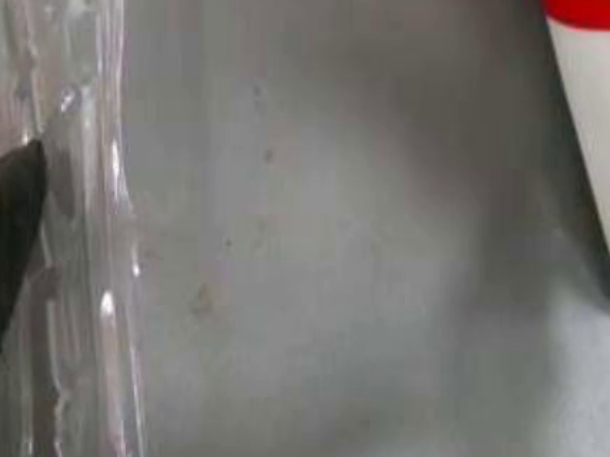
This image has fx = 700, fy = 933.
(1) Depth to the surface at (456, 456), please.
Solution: about 13.2 cm
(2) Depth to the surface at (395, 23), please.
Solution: about 14.6 cm
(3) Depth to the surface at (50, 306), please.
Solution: about 12.3 cm
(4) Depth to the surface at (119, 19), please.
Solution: about 13.5 cm
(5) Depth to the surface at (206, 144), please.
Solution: about 13.4 cm
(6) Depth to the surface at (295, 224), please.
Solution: about 13.4 cm
